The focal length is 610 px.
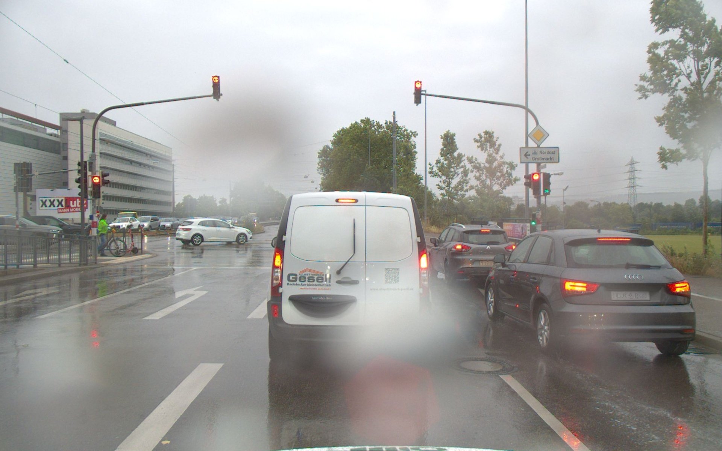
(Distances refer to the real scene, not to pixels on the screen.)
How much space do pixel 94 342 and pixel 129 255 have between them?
3571 millimetres

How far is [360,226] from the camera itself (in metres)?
6.18

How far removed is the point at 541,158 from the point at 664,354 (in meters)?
17.6

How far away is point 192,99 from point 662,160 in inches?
650

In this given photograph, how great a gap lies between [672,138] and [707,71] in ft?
6.74

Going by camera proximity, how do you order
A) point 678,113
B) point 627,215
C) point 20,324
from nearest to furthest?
point 20,324, point 678,113, point 627,215

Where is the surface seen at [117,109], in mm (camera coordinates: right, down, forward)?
(-9494, -4058, 23108)

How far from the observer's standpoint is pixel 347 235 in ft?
20.2

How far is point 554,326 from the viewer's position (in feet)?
22.8

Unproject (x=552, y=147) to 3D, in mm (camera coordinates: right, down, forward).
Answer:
(7229, -2737, 23573)

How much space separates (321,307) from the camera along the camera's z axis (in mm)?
6171

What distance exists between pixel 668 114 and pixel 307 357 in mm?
15410

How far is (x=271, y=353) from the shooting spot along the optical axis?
600cm

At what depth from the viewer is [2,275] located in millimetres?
14469

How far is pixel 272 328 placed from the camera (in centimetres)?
607

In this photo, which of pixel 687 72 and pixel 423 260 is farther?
pixel 687 72

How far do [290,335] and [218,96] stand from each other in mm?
18373

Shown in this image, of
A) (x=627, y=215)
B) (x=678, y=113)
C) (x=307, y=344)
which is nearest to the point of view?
(x=307, y=344)

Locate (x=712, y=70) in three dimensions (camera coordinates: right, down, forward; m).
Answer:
(9.74, -4.07, 17.13)

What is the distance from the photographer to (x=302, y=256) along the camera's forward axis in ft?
20.3

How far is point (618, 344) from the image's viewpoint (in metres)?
6.54

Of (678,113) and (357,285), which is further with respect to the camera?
(678,113)

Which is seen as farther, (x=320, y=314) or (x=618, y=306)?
(x=618, y=306)
